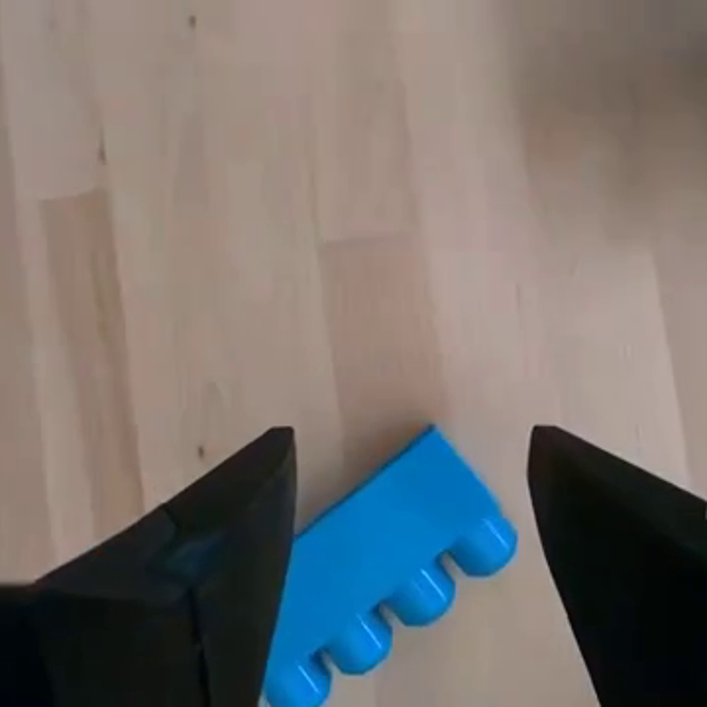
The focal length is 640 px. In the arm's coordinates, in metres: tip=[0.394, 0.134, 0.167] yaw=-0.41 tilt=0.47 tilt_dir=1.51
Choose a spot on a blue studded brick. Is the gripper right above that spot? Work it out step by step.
Blue studded brick: pixel (381, 560)
Where the gripper would land: (454, 429)
Offset right in the image ≈ -0.028 m
Offset up in the image ≈ -0.049 m
Image right, in the arm's axes = (cos(yaw), sin(yaw)) = (cos(-0.41), sin(-0.41)) = (0.917, -0.399)
Image up, in the arm's axes = (-sin(yaw), cos(yaw)) = (0.399, 0.917)
Move = offset right * image right + offset up * image up = -0.028 * (0.917, -0.399) + (-0.049) * (0.399, 0.917) = (-0.045, -0.034) m
Target = tip + move = (0.394, 0.134) + (-0.045, -0.034) = (0.349, 0.100) m
Distance to move = sqrt((-0.045)^2 + (-0.034)^2) = 0.056 m
Lined up (within 0.02 m)? 0.056 >= 0.02, so no
